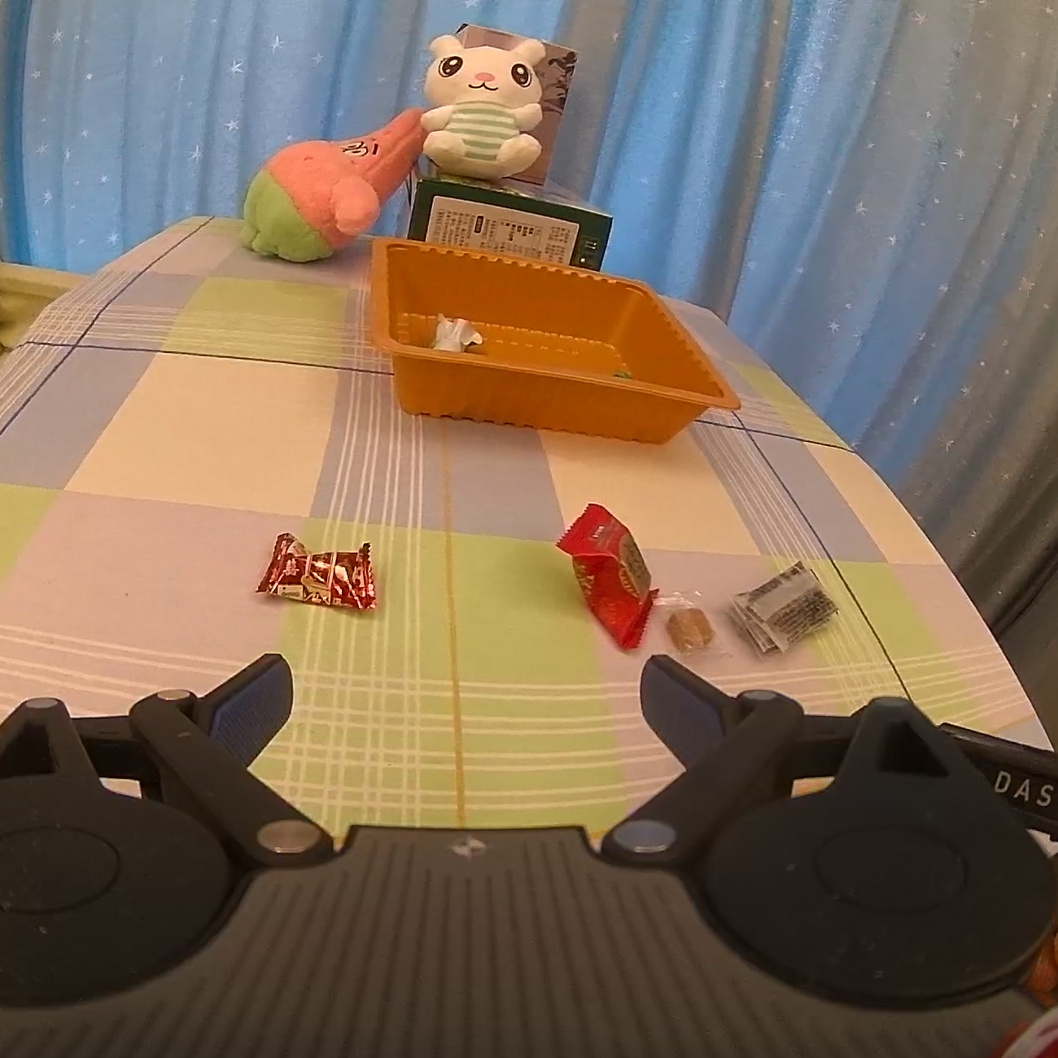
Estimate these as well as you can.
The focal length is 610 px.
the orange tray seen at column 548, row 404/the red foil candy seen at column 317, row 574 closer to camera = red foil candy
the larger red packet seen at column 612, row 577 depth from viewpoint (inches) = 11.4
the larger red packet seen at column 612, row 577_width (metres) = 0.035
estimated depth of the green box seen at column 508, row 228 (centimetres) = 55.8
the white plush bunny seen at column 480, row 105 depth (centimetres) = 51.1
